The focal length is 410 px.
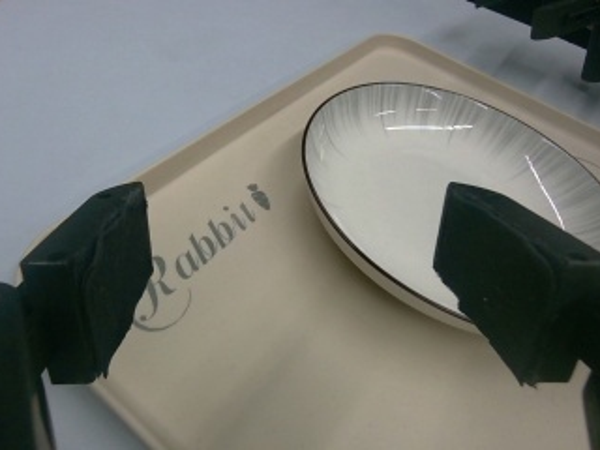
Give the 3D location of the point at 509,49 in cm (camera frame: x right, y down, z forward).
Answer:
(22.7, -19.1, 46.1)

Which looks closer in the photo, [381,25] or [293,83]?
[293,83]

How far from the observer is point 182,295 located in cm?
18.0

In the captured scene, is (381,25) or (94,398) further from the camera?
(381,25)

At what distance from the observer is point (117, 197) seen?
0.09 metres

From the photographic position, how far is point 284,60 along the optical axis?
13.35 inches

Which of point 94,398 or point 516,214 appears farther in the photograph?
point 94,398

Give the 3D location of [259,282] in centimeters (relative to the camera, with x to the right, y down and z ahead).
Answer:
(-2.0, 2.8, 19.5)

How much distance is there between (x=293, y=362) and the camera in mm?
174

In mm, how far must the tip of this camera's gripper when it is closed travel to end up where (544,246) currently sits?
58

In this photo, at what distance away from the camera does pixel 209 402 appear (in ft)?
0.51

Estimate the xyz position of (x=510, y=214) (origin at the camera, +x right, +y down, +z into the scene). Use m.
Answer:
(0.044, -0.002, 0.089)

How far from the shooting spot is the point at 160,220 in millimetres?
203

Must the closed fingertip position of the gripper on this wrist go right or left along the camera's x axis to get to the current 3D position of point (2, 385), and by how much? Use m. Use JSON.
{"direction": "left", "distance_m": 0.033}

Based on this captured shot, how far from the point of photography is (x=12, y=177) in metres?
0.20

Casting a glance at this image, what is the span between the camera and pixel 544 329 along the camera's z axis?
7.7cm

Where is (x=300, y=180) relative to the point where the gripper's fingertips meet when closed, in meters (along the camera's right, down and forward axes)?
(0.004, -0.022, 0.140)

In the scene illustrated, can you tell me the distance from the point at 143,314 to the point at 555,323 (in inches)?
5.85

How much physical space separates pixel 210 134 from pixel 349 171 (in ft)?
0.29

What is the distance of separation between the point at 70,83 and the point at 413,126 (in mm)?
234

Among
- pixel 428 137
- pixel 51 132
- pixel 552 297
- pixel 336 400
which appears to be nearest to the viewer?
pixel 552 297

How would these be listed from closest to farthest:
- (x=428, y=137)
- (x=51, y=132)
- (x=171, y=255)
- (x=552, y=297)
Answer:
1. (x=552, y=297)
2. (x=171, y=255)
3. (x=51, y=132)
4. (x=428, y=137)

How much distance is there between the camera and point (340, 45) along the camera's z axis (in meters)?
0.38

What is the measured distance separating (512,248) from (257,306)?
0.12 m

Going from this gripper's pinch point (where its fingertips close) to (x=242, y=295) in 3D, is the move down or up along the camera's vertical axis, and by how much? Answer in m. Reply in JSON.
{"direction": "down", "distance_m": 0.037}

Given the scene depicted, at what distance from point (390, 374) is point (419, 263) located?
69mm

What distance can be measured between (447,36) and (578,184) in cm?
25.6
